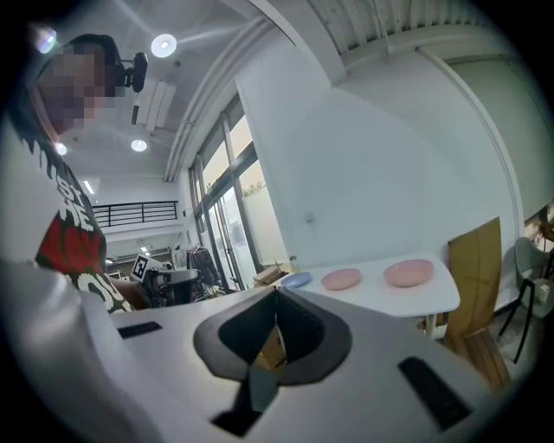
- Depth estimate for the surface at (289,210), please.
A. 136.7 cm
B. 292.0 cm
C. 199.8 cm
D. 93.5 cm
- A
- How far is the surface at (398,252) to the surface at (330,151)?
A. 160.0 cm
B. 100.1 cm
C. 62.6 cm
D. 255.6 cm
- B
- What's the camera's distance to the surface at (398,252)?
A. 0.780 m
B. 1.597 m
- A
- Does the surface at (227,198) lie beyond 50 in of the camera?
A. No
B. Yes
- B
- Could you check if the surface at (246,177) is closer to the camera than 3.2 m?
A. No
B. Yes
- B
